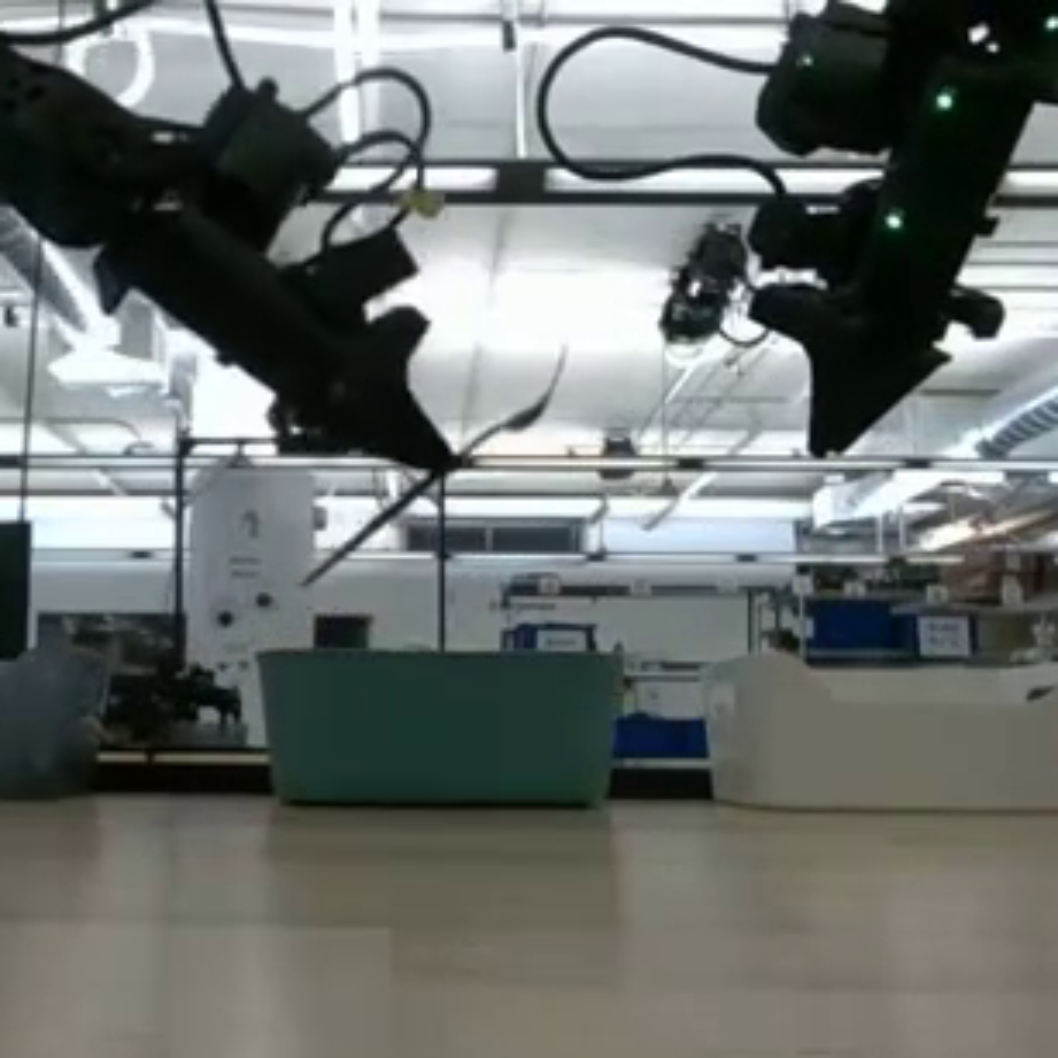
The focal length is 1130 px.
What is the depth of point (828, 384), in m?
0.632
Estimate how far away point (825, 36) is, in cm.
59.9
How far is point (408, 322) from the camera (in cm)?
55.1
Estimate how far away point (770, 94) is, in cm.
62.0
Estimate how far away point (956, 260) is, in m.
0.583
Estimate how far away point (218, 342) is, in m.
0.604
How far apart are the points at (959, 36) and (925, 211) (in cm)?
9.2
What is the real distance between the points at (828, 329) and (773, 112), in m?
0.159
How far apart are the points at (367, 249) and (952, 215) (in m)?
0.297
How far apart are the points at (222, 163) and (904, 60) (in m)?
0.354
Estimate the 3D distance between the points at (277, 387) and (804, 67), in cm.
33.0
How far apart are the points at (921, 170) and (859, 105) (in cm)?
5.0
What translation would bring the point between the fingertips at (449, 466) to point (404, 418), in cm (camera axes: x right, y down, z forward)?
-2.7, -2.3, -2.8
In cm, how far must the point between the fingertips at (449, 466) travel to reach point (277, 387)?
11.4
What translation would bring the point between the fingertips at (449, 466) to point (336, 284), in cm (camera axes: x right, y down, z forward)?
-6.4, -9.1, -5.6
